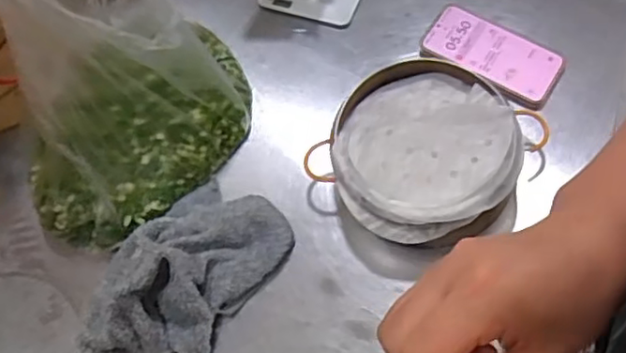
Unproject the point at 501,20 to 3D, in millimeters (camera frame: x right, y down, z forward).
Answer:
(209, -173, 670)

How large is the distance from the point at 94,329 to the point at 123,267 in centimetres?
5.5

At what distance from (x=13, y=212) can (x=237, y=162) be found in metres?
0.21

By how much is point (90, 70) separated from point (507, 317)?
1.462 ft

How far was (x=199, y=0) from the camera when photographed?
0.74m

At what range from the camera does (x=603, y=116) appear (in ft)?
2.00

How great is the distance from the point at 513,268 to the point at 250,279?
0.36 metres

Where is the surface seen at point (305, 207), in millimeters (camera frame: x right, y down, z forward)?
(-4, 28, 617)

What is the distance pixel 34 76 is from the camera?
1.810 feet

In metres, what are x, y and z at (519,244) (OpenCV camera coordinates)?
(0.089, 0.029, 0.262)

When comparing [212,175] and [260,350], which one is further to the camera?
[212,175]

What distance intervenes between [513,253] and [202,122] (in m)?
0.44

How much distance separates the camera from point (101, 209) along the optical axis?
60.2cm

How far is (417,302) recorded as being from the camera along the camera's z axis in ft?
0.88

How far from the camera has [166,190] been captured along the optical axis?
0.63 metres

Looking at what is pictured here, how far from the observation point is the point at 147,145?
0.63m

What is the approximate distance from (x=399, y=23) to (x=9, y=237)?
1.432ft

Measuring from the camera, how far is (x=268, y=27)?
711 millimetres

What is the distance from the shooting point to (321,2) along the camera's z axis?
0.71 m
